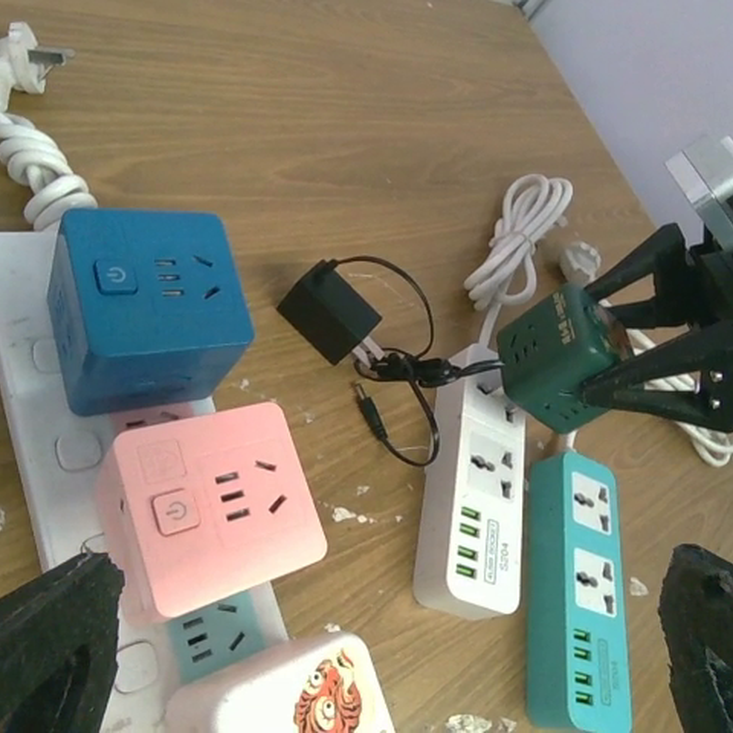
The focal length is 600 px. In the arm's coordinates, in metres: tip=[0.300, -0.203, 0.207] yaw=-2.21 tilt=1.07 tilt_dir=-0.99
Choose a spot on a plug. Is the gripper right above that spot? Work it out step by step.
Plug: pixel (206, 510)
Spot straight below the gripper: (153, 663)
Offset right in the image ≈ -0.004 m
Offset up in the image ≈ 0.041 m
Image right, in the arm's axes = (cos(yaw), sin(yaw)) = (cos(-2.21), sin(-2.21)) = (-0.597, -0.803)
Image up, in the arm's axes = (-sin(yaw), cos(yaw)) = (0.803, -0.597)
Move = offset right × image right + offset up × image up = -0.004 × (-0.597, -0.803) + 0.041 × (0.803, -0.597) = (0.035, -0.021) m
Target = tip + move = (0.300, -0.203) + (0.035, -0.021) = (0.335, -0.224) m
Length of the move = √(0.035² + (-0.021)²) = 0.041 m
Lined up (within 0.02 m)? 0.041 ≥ 0.02, so no
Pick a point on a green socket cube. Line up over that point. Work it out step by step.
Green socket cube: pixel (565, 339)
Spot straight below the gripper: (153, 663)
Offset right in the image ≈ 0.165 m
Offset up in the image ≈ 0.154 m
Image right, in the arm's axes = (cos(yaw), sin(yaw)) = (cos(-2.21), sin(-2.21)) = (-0.597, -0.803)
Image up, in the arm's axes = (-sin(yaw), cos(yaw)) = (0.803, -0.597)
Move = offset right × image right + offset up × image up = 0.165 × (-0.597, -0.803) + 0.154 × (0.803, -0.597) = (0.025, -0.224) m
Target = tip + move = (0.300, -0.203) + (0.025, -0.224) = (0.325, -0.427) m
Length of the move = √(0.025² + (-0.224)²) = 0.225 m
Lined up already (within 0.02 m)? 0.225 ≥ 0.02, so no
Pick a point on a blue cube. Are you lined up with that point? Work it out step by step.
Blue cube: pixel (151, 321)
Spot straight below the gripper: (153, 663)
Offset right in the image ≈ -0.033 m
Offset up in the image ≈ 0.103 m
Image right, in the arm's axes = (cos(yaw), sin(yaw)) = (cos(-2.21), sin(-2.21)) = (-0.597, -0.803)
Image up, in the arm's axes = (-sin(yaw), cos(yaw)) = (0.803, -0.597)
Move = offset right × image right + offset up × image up = -0.033 × (-0.597, -0.803) + 0.103 × (0.803, -0.597) = (0.102, -0.035) m
Target = tip + move = (0.300, -0.203) + (0.102, -0.035) = (0.402, -0.238) m
Length of the move = √(0.102² + (-0.035)²) = 0.108 m
Lined up (within 0.02 m)? 0.108 ≥ 0.02, so no
